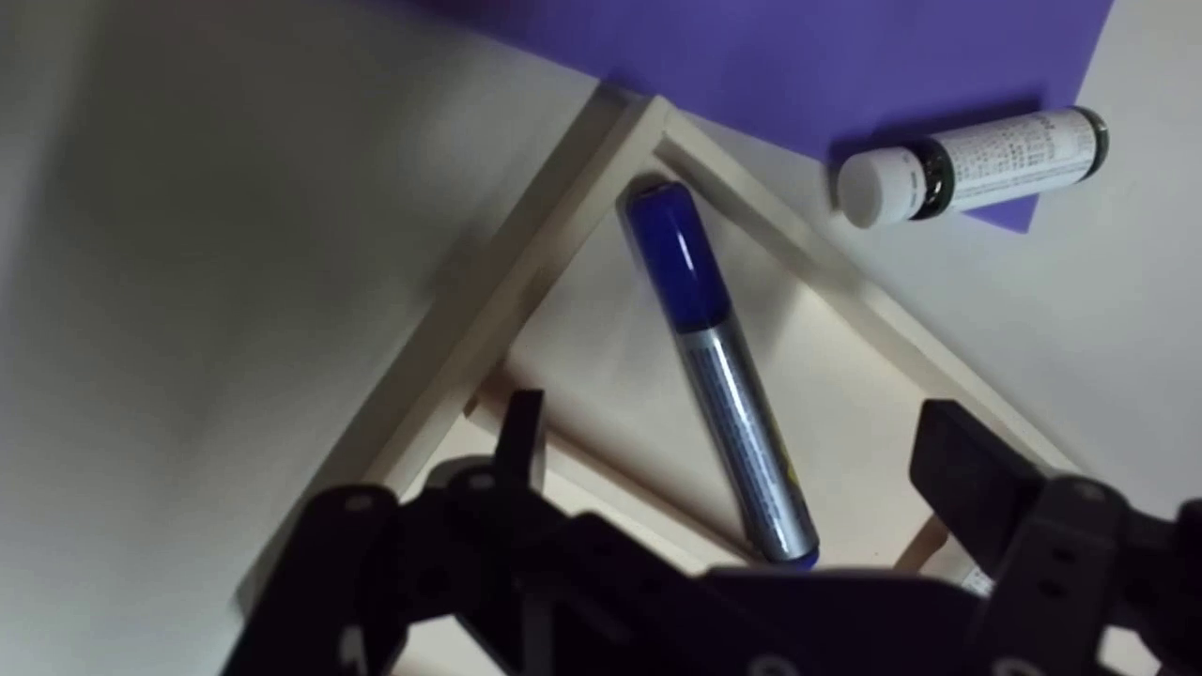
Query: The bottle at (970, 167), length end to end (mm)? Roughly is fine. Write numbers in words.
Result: eighty-one millimetres
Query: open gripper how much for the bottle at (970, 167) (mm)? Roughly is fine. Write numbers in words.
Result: twenty-three millimetres
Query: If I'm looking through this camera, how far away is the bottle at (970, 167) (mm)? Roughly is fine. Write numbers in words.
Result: one hundred ninety-three millimetres
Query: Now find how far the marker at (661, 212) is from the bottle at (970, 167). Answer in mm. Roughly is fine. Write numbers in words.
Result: eighty-nine millimetres
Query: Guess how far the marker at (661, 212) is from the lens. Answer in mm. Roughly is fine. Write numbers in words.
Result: one hundred eighty-one millimetres
